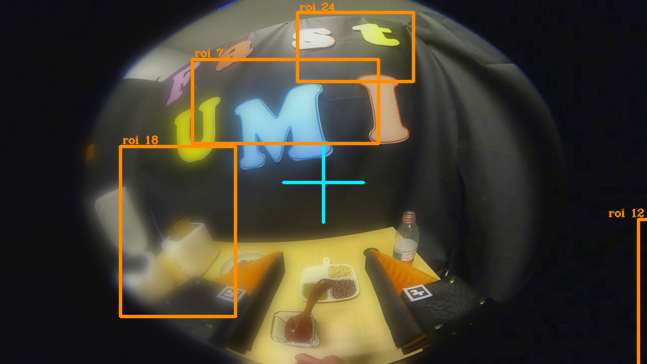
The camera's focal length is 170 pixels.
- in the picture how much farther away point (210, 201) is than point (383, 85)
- about 12.5 cm
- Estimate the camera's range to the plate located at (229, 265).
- about 43.4 cm
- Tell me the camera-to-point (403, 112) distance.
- about 45.4 cm
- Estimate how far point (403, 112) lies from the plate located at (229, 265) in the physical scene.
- about 85.7 cm
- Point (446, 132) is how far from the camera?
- about 42.6 cm
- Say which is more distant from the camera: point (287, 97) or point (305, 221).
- point (305, 221)
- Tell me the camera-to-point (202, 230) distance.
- about 45.8 cm
